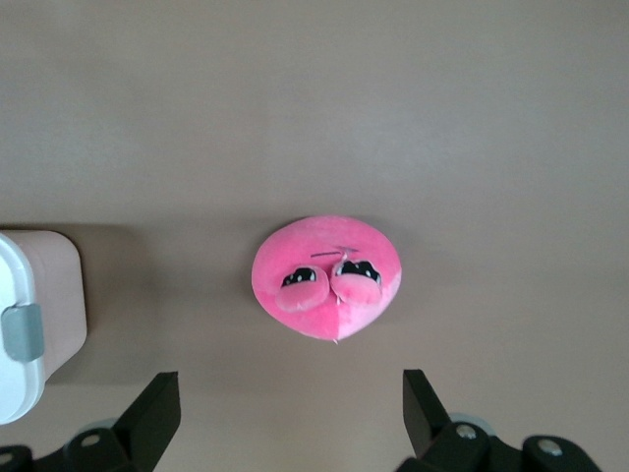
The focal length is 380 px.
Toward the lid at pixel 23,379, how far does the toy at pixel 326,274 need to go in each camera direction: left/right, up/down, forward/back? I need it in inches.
Left: 13.6 in, down: 4.8 in and forward: 1.0 in.
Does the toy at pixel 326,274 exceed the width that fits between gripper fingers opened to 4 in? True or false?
True.
